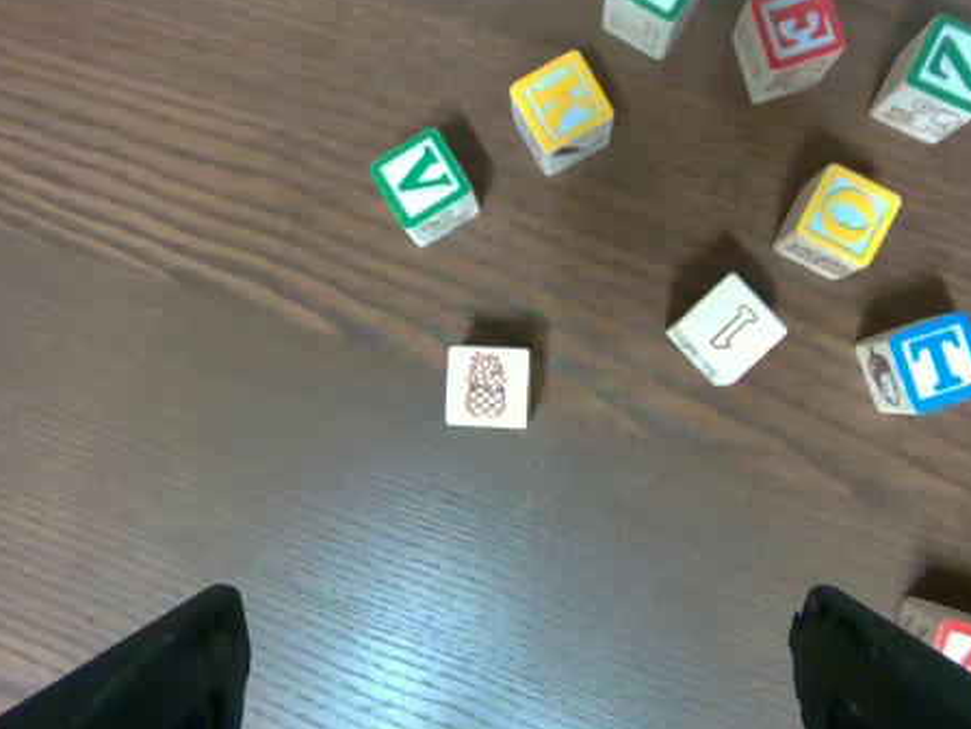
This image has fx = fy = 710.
Input: what is distance of the pineapple-picture block at (488, 369) to the camera
Report lengths in inches. No need to be exact.
Output: The estimated depth of the pineapple-picture block at (488, 369) from the camera is 10 inches.
